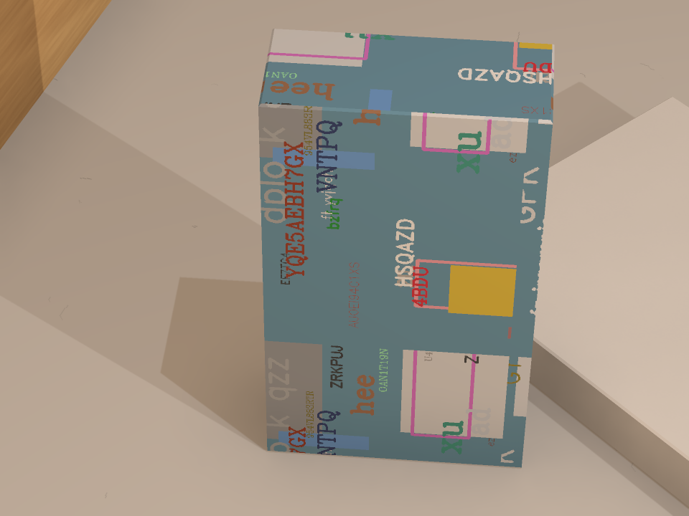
Prompt: If I'm looking through this camera, how far away is the box at (x=402, y=242)? [inches]
Response: 28.5 inches, roughly.

Prompt: Tell me the distance from the viewpoint to pixel (x=513, y=162). [inches]
Response: I'd estimate 27.5 inches.

Prompt: From the camera, how far is pixel (x=197, y=78)? [inches]
Response: Looks like 37.9 inches.

Prompt: So how far away from us is pixel (x=586, y=135) in this picture? [inches]
Response: That's 36.8 inches.

Prompt: Depth of pixel (x=290, y=30) from the viewer? [inches]
Response: Pixel (x=290, y=30) sits about 28.3 inches away.

Prompt: Tell me how far it is between the box at (x=402, y=242) and pixel (x=559, y=159). [inches]
Response: Somewhere around 8.4 inches.

